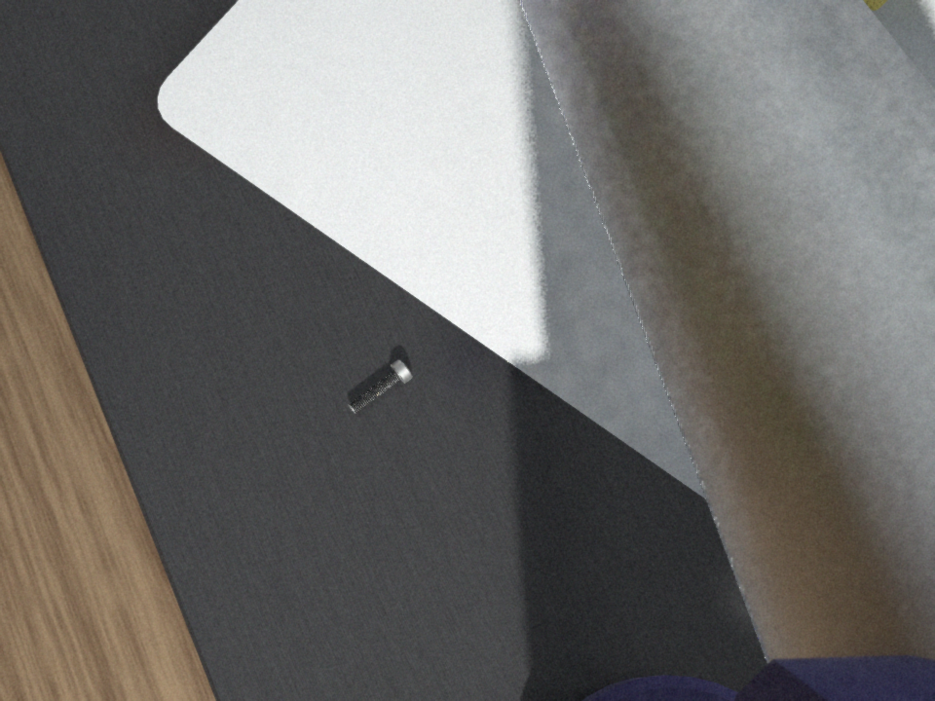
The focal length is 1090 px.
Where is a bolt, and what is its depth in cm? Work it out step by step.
Location: (382, 386)
Edge pixels: (351, 408), (406, 367)
Size in the image = √((406 - 351)² + (408 - 367)²) = 69 px
True size ≈ 2.7 cm
Distance = focal length · true size / size in the image = 1090 · 2.7 / 69 = 42.7 cm
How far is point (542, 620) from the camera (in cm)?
41.4
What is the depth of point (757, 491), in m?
0.131
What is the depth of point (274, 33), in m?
0.487
